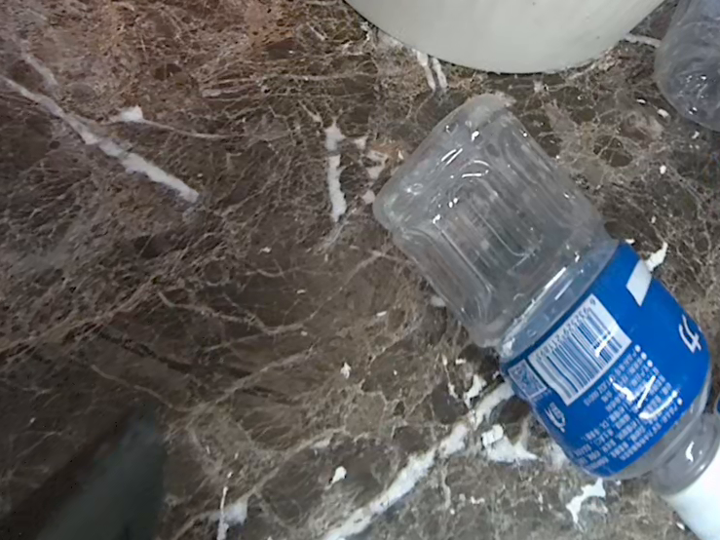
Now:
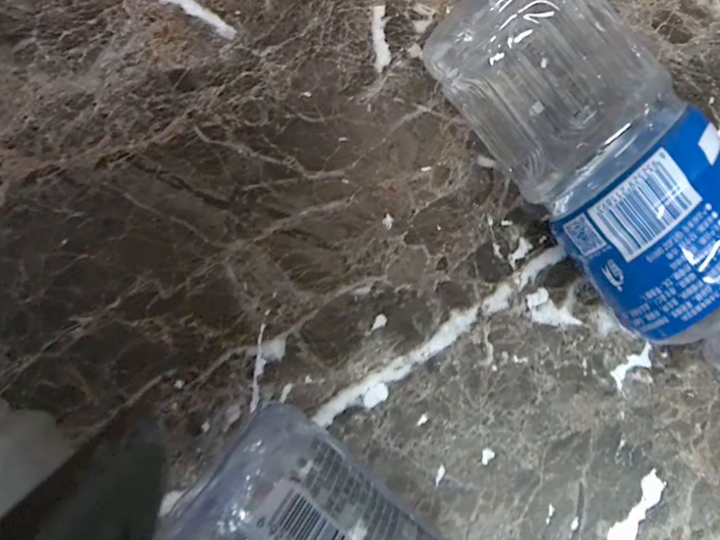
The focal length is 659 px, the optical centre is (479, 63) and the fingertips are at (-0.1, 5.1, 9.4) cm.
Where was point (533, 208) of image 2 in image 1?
[483, 348]
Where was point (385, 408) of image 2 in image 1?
out of view
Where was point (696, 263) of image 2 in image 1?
[629, 404]
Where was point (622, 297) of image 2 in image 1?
[566, 438]
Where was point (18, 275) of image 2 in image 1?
out of view
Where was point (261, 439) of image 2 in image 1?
out of view
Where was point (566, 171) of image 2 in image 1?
[508, 317]
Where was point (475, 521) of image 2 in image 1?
out of view
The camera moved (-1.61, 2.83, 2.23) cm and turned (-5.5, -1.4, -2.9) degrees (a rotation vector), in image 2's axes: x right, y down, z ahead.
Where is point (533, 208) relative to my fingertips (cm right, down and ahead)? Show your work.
Same point in image 1: (483, 348)
Lens distortion: small, but non-square pixels can throw off triangulation
Estimated depth: about 25.1 cm
Right of the camera: about 2.1 cm
Down from the camera: about 5.2 cm
Offset = (right, down, depth) - fingertips = (2.1, 5.2, 25.1) - (-0.1, 5.1, 9.4) = (2.2, 0.1, 15.7) cm
If I closed now, would that point be between the fingertips? no
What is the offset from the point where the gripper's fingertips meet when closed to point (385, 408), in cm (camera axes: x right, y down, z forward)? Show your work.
Same point in image 1: out of view, so can't triangulate
Estimated depth: about 21.3 cm
Right of the camera: about -3.0 cm
Down from the camera: about 10.5 cm
Offset = (right, down, depth) - fingertips = (-3.0, 10.5, 21.3) - (-0.1, 5.1, 9.4) = (-2.9, 5.4, 11.9) cm
If I closed now, would that point be between the fingertips? no
